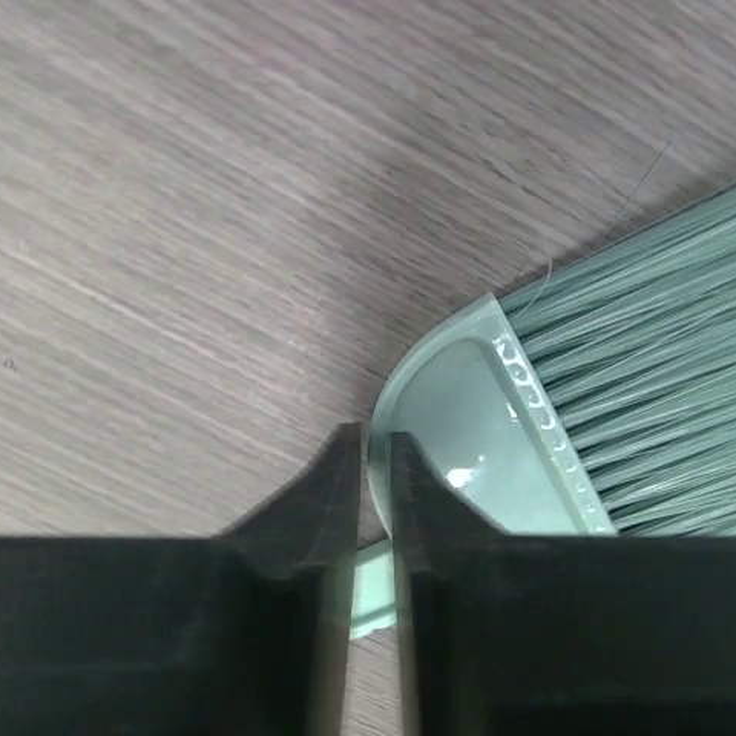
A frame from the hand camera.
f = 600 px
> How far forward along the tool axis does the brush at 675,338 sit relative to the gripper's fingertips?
0.014 m
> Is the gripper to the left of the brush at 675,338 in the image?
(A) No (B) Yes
B
